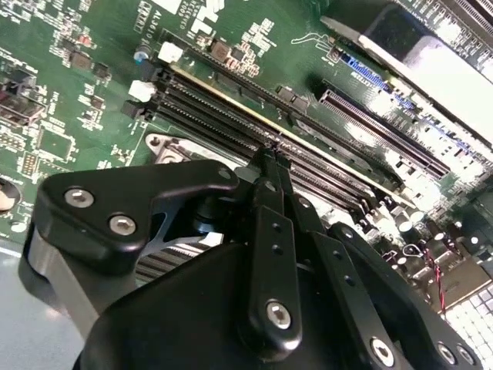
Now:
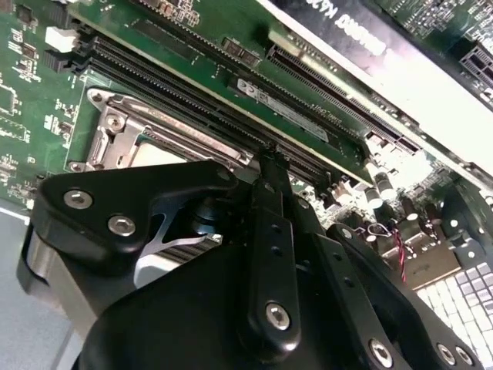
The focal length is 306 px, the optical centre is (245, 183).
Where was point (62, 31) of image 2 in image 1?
[145, 84]
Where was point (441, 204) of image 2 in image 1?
[459, 224]
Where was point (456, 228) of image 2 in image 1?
[477, 245]
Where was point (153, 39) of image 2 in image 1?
[230, 88]
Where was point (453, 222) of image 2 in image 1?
[473, 239]
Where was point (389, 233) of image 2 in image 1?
[421, 254]
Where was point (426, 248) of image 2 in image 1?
[452, 266]
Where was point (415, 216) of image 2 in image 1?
[441, 235]
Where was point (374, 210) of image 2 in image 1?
[403, 233]
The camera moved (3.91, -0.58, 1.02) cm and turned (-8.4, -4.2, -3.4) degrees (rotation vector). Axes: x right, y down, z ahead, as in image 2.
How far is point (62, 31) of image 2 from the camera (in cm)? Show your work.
Same point in image 1: (145, 84)
Lens distortion: small
With the camera's turn undone = (145, 84) rotated by (8.4, 4.2, 3.4) degrees = (172, 29)
Shift in x = 172 - 62 = 110 px
Pixels from centre = 172 - 245 = -73 px
Depth = (focal length × move right - pixels from centre × move ahead) / shift = (306 × 3.91 - (-73) × 1.02) / 110 = (1196.46 - (-74.46)) / 110 = 1270.92 / 110 = 11.6 cm
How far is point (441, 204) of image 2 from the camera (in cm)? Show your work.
Same point in image 1: (459, 224)
Lens distortion: small
With the camera's turn undone = (459, 224) rotated by (8.4, 4.2, 3.4) degrees = (490, 194)
Shift in x = 490 - 441 = 49 px
Pixels from centre = 490 - 245 = 245 px
Depth = (focal length × move right - pixels from centre × move ahead) / shift = (306 × 3.91 - 245 × 1.02) / 49 = (1196.46 - 249.9) / 49 = 946.56 / 49 = 19.3 cm
